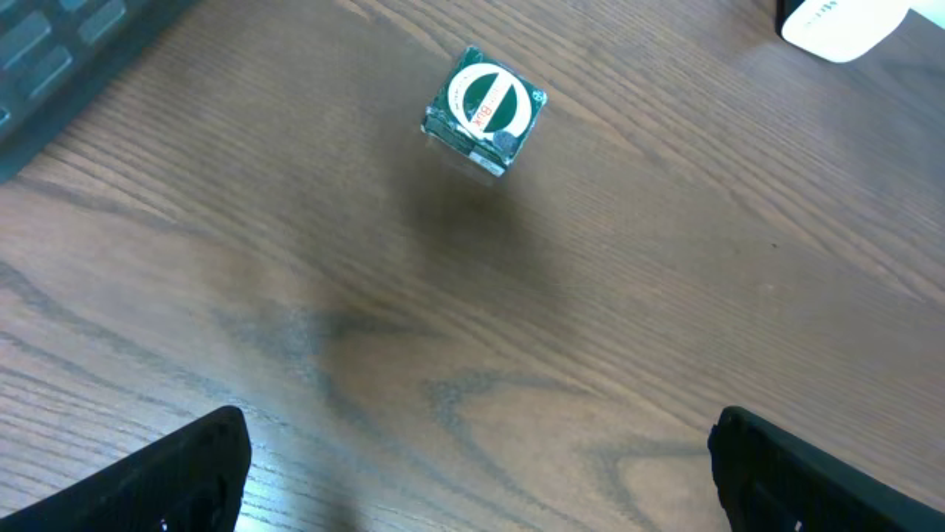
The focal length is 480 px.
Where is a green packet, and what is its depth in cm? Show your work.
Position in the image: (488, 104)
Opposite edges: (443, 86), (526, 137)
Size in pixels = sqrt((526 - 443)^2 + (137 - 86)^2) = 97 px
Actual size: about 6.2 cm
Distance from the camera = focal length * actual size / size in pixels = 480 * 6.2 / 97 = 30.7 cm
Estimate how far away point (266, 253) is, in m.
0.27
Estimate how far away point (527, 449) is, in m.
0.29
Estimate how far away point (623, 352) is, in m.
0.32
